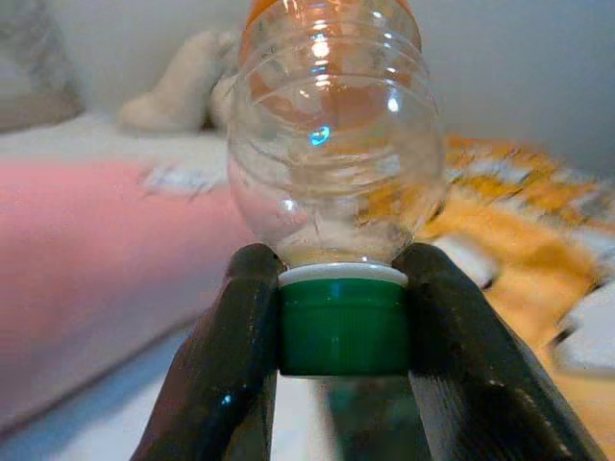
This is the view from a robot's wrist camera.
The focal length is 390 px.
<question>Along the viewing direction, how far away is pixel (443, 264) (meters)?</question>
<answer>0.082</answer>
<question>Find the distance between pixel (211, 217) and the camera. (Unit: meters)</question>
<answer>0.324</answer>
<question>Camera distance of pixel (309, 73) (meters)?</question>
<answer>0.098</answer>
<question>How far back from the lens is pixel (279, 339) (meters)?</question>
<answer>0.078</answer>
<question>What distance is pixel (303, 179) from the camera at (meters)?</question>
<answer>0.093</answer>
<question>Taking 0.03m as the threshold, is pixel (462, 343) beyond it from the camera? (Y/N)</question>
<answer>Y</answer>
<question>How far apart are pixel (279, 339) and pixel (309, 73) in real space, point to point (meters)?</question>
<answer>0.065</answer>
